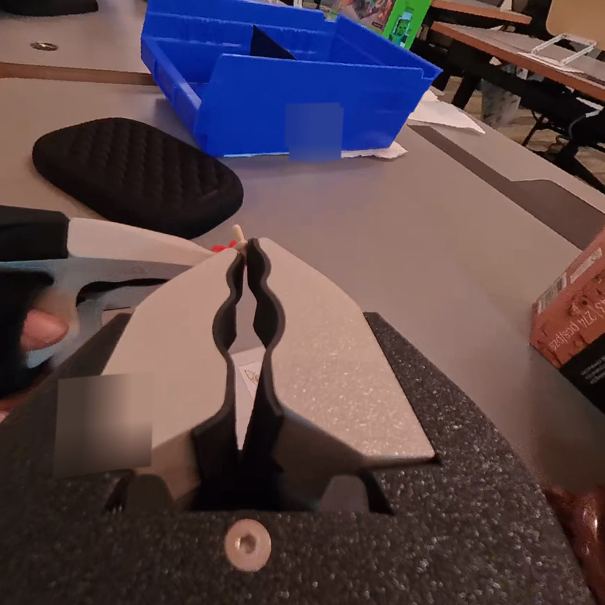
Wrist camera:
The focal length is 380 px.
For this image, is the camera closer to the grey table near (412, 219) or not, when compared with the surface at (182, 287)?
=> nope
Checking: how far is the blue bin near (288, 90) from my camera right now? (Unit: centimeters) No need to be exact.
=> 36 cm
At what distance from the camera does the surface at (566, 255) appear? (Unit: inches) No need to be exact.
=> 17 in
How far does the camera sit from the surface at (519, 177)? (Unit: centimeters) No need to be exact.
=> 57 cm
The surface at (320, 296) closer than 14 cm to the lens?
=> yep
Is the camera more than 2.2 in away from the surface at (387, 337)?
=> yep
